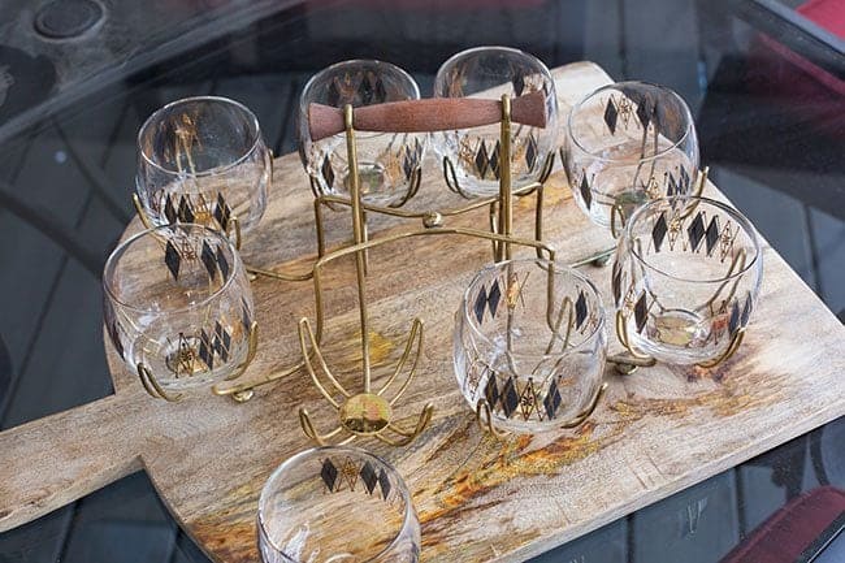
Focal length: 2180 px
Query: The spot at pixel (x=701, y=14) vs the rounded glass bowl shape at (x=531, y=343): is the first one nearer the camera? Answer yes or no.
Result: no
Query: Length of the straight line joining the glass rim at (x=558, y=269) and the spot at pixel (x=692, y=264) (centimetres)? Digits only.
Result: 8.9
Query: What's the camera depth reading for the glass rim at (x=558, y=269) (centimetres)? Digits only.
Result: 106.0
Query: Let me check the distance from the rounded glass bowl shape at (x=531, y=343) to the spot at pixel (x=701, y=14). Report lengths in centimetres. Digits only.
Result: 34.5
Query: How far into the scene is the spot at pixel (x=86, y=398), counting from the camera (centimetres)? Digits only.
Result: 111.8
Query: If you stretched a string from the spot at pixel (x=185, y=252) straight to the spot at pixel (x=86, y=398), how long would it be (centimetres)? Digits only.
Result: 9.4
